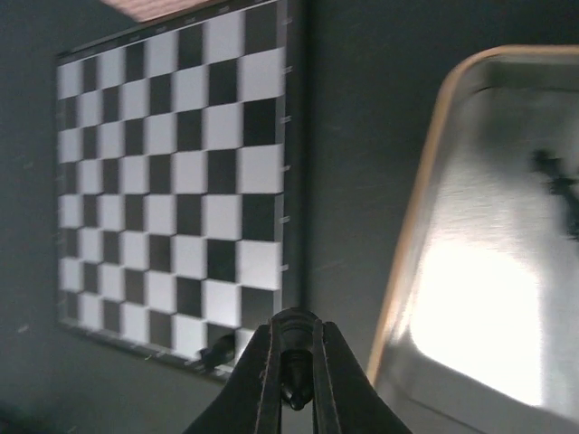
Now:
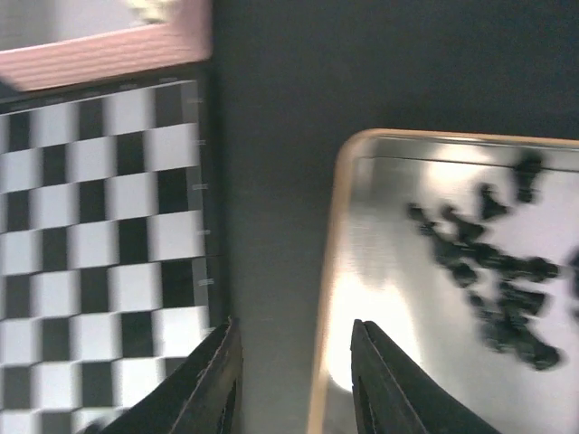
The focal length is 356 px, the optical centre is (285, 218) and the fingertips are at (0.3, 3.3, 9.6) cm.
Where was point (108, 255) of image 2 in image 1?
[200, 184]
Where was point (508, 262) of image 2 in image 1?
out of view
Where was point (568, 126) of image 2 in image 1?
out of view
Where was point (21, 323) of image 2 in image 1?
[135, 235]
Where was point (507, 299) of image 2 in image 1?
out of view
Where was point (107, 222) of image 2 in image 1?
[199, 152]
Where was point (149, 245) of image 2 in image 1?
[236, 177]
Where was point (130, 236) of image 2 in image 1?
[215, 167]
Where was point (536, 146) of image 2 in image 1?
out of view
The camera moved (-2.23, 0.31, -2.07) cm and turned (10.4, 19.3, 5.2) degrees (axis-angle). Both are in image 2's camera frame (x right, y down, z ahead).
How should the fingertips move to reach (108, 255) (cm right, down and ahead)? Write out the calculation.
Match in image 1: (200, 184)
Lens distortion: small
With the camera's turn undone = (200, 184) rotated by (-10.4, -19.3, -5.2) degrees = (56, 264)
Shift in x = 56 - 108 = -52 px
Pixels from centre = 56 - 285 = -229 px
Depth = (focal length × move right - pixels from centre × move ahead) / shift = (356 × (-2.23) - (-229) × (-2.07)) / (-52) = (-793.88 - 474.03) / (-52) = -1267.91 / (-52) = 24.4 cm
Right of the camera ≈ -12.3 cm
Down from the camera ≈ 2.6 cm
From the fingertips = (right, down, depth) - fingertips = (-12.3, 2.6, 24.4) - (0.3, 3.3, 9.6) = (-12.6, -0.7, 14.8) cm
Is that point where the fingertips would close? no
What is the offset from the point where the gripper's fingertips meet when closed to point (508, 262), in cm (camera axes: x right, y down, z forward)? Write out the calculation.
Match in image 1: out of view, so can't triangulate
Depth by eye ≈ 21.4 cm
Right of the camera ≈ 13.6 cm
Down from the camera ≈ 2.7 cm
From the fingertips = (right, down, depth) - fingertips = (13.6, 2.7, 21.4) - (0.3, 3.3, 9.6) = (13.3, -0.6, 11.8) cm
Is that point where the fingertips would close? no
